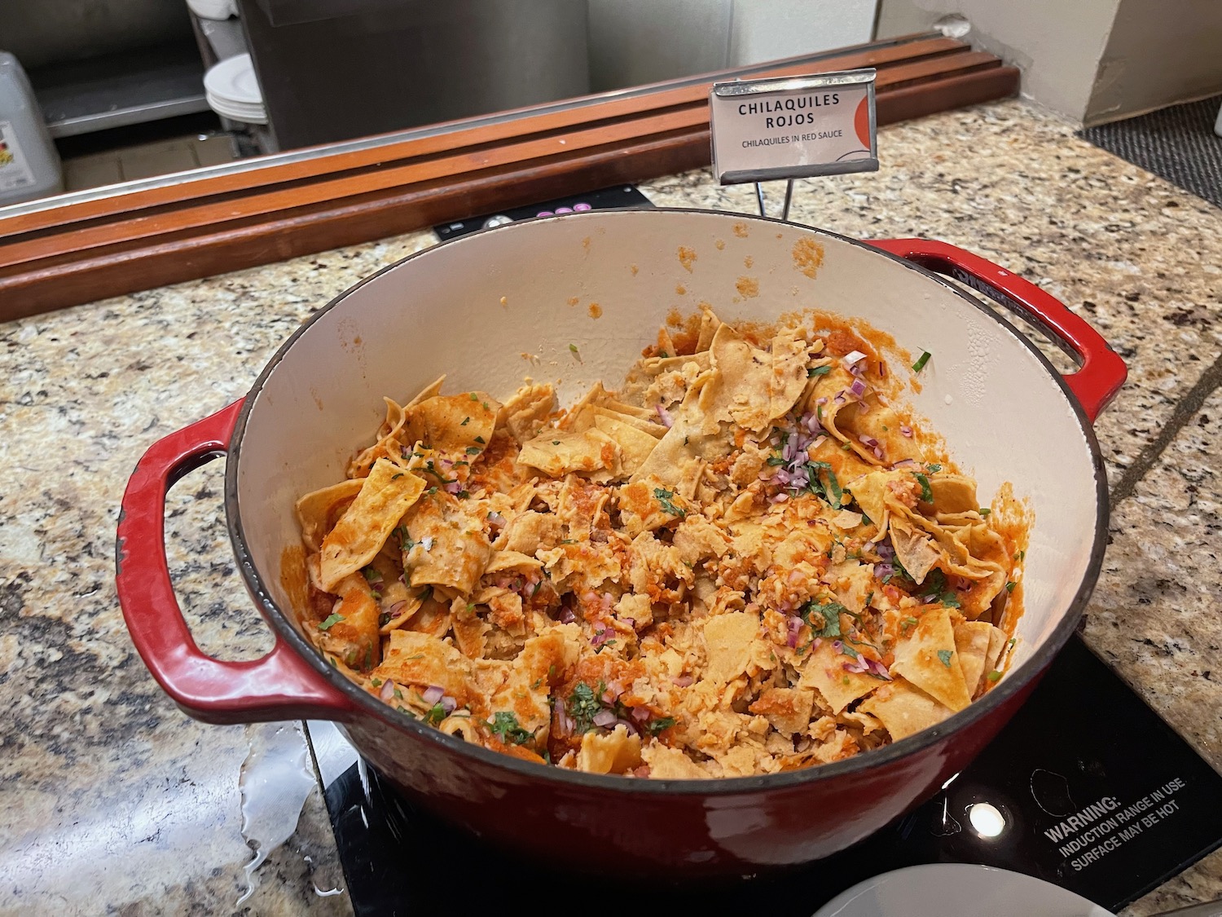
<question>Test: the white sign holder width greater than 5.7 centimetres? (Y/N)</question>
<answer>Y.</answer>
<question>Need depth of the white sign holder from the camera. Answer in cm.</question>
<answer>51.8 centimetres.</answer>
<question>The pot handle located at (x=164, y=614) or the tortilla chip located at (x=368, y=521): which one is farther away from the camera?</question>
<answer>The tortilla chip is deeper.</answer>
